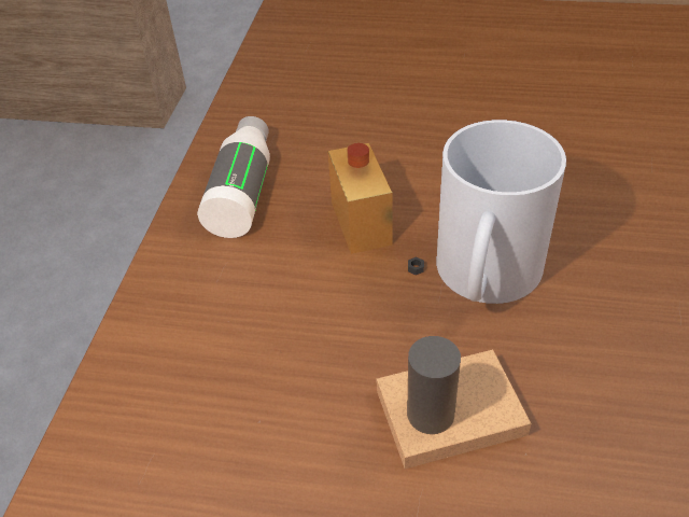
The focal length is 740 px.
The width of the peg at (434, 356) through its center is 3.2cm.
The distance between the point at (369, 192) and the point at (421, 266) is 7.4cm.
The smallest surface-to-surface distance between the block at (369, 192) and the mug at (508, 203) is 3.9cm.
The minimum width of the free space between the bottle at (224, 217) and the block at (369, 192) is 6.1cm.
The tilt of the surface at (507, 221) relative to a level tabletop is 90 deg.
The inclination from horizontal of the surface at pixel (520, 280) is 90 deg.
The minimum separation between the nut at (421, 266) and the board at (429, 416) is 9.8cm.
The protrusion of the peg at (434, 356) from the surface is 6.3cm.
